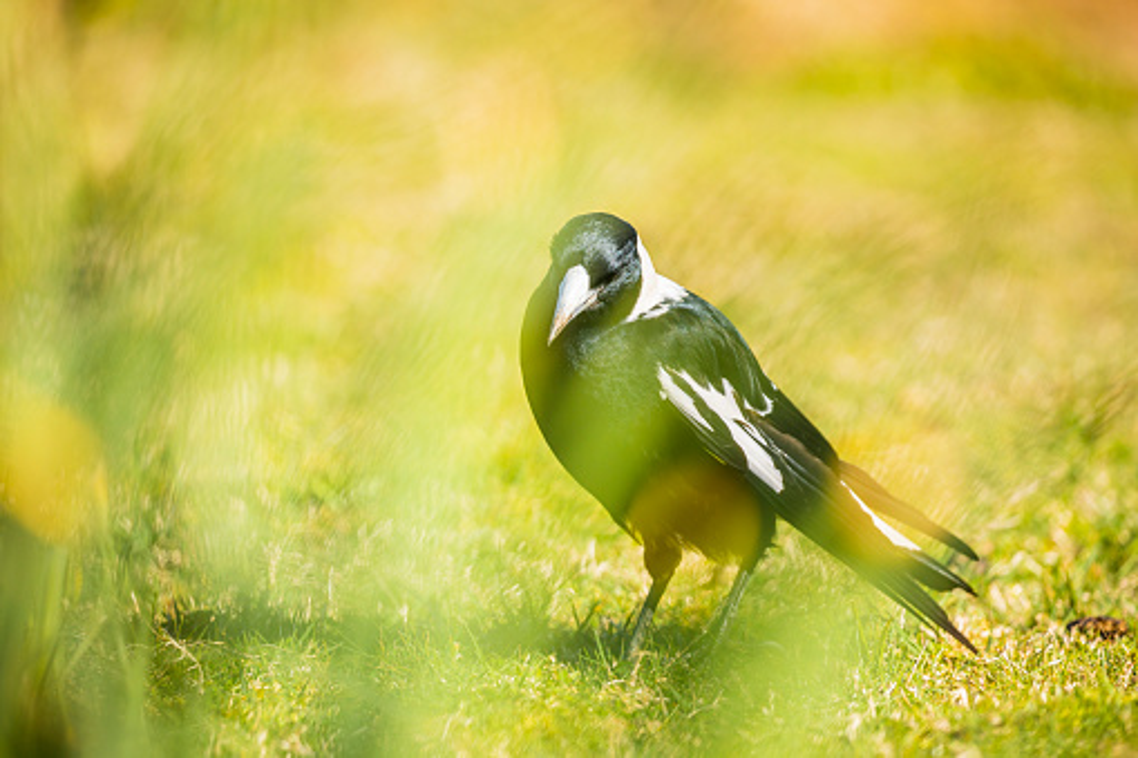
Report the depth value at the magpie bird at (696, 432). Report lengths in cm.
It's about 91.0 centimeters away.
